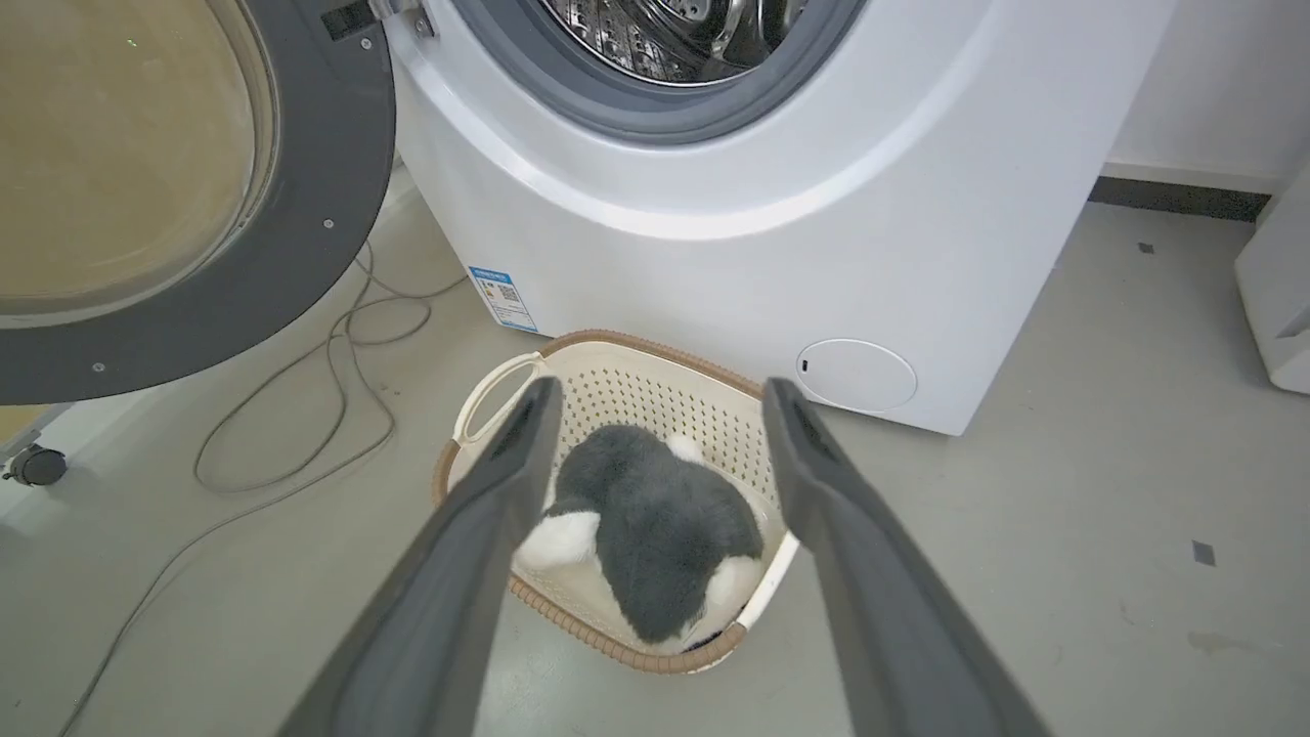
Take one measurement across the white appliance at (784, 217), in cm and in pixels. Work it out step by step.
True span ≈ 59.5 cm
Edge pixels: (437, 217), (1076, 217)
Span in pixels = 1076 - 437 = 639 px
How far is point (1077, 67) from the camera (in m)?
0.251
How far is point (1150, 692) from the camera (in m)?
0.367
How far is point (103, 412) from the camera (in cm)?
77.6
